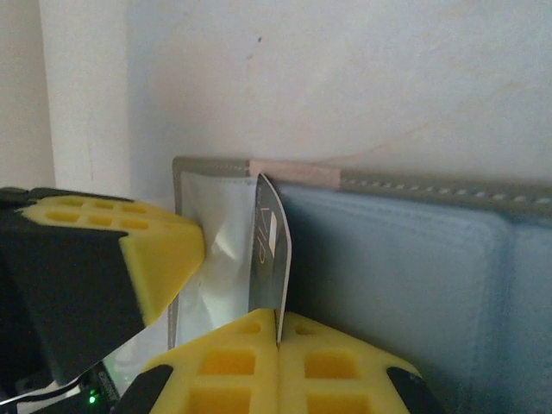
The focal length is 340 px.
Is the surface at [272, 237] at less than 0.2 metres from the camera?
yes
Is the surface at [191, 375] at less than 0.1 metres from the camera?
yes
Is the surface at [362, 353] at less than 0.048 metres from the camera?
no
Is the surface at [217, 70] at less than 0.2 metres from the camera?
yes
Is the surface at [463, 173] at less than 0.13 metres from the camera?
yes
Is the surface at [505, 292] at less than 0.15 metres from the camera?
yes
